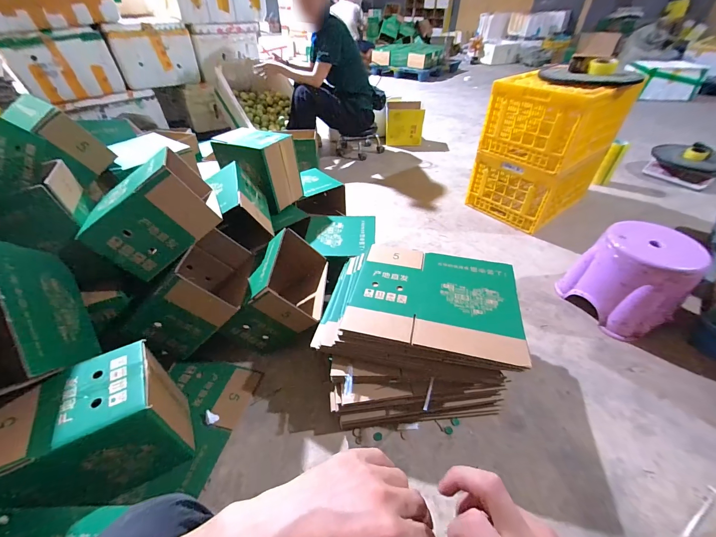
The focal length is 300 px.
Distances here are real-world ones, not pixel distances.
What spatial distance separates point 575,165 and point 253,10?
2226 millimetres

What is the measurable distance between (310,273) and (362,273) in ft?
0.717

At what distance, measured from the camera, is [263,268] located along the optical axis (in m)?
0.902

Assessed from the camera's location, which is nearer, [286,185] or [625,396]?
[625,396]

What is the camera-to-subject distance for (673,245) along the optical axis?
36.89 inches

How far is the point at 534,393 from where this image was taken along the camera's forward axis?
88.5 cm

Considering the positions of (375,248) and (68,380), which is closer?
(68,380)

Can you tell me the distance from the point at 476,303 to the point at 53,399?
0.981m

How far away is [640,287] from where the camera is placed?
3.062 feet

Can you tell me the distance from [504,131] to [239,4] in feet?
6.225

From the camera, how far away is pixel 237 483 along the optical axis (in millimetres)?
747

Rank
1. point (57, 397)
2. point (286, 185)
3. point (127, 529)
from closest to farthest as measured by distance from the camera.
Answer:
point (127, 529) < point (57, 397) < point (286, 185)

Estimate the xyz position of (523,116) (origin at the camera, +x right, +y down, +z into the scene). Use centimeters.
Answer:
(71.1, -65.5, 130.2)

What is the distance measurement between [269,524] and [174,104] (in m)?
2.637

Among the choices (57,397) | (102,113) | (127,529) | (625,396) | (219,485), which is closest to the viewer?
(127,529)

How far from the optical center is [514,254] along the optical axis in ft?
4.665

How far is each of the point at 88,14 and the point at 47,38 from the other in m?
0.241

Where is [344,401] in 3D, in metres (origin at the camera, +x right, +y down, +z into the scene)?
(-0.035, 0.335, 0.766)

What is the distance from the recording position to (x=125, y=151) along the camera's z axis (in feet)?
3.483

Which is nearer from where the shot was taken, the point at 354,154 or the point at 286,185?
the point at 286,185

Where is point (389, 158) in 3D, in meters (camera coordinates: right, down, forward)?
(0.226, -0.798, 2.196)

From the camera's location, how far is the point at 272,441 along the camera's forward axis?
2.711ft

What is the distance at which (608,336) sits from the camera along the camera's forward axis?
1.036 metres
